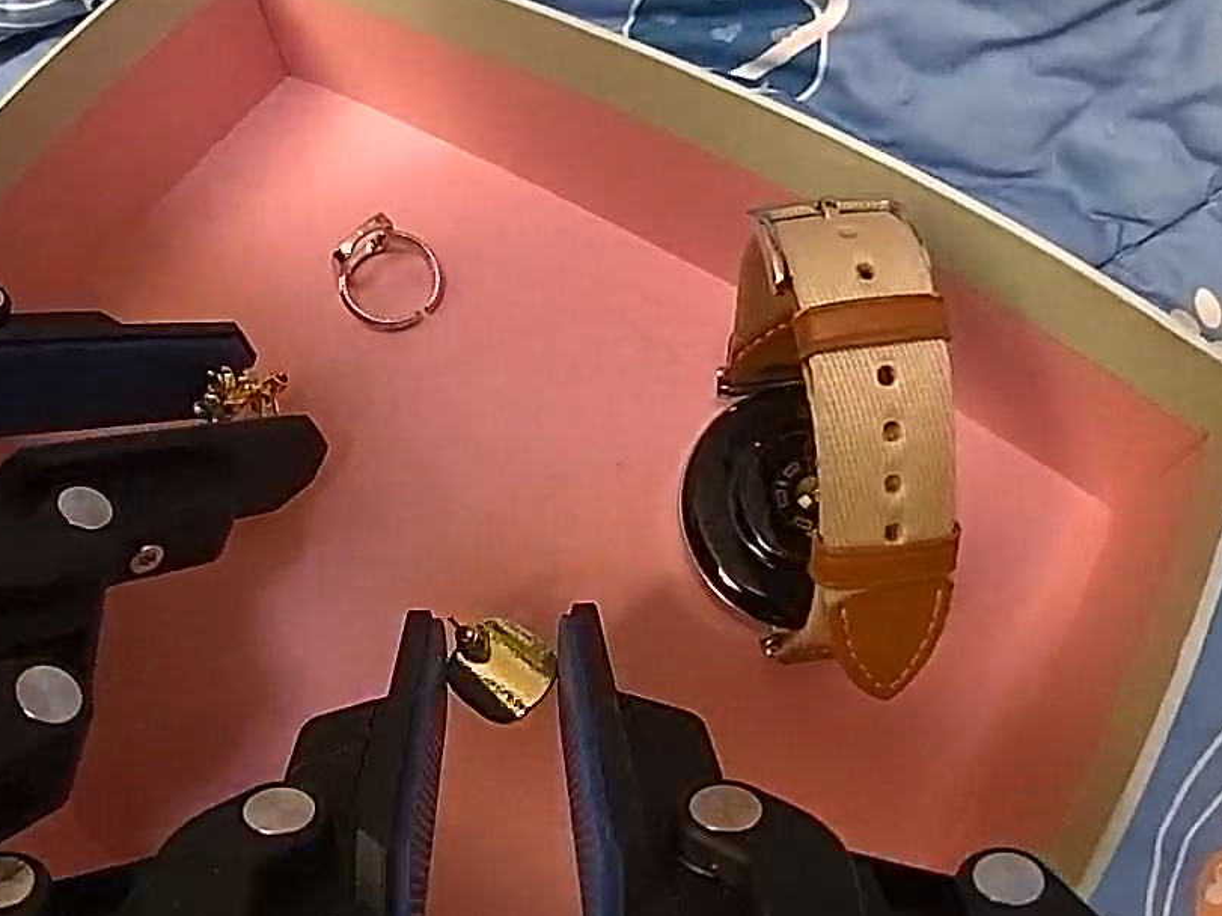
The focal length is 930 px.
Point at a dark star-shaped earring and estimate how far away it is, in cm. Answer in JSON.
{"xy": [246, 395], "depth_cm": 15.1}
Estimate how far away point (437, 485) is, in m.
0.154
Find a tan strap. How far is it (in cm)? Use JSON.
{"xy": [826, 467], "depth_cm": 9.6}
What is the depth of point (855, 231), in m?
0.100
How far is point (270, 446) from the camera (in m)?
0.135
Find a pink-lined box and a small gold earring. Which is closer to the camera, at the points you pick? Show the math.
Pink-lined box: pixel (1218, 496), depth ≈ 9.3 cm
Small gold earring: pixel (504, 668), depth ≈ 13.1 cm
Depths: 9.3 < 13.1
Answer: pink-lined box
